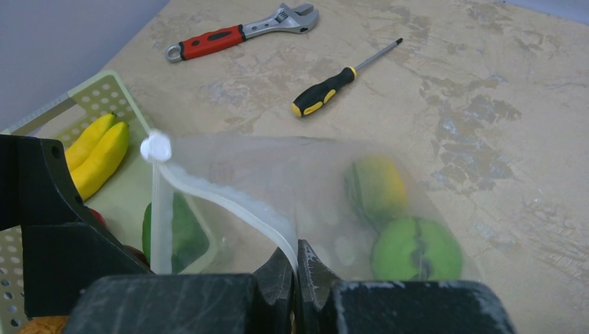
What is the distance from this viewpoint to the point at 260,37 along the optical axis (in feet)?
1.60

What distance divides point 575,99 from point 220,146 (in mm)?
461

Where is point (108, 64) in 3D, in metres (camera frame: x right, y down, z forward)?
(-0.328, -0.182, 0.512)

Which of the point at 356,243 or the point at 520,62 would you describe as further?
the point at 520,62

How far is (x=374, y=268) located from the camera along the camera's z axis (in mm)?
328

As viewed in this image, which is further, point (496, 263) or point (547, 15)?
point (547, 15)

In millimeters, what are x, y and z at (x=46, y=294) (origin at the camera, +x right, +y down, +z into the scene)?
(-142, 69, 167)

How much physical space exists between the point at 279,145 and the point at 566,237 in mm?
339

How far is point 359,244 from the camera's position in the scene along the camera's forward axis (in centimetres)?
34.0

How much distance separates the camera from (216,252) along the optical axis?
282 mm

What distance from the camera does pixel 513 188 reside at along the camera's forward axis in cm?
34.3

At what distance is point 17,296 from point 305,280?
379 mm

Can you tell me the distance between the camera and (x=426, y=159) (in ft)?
1.22

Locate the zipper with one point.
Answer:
[229, 202]

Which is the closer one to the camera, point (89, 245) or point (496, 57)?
point (89, 245)

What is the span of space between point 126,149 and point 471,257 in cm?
45.1

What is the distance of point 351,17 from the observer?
0.48 m

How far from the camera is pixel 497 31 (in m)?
0.43
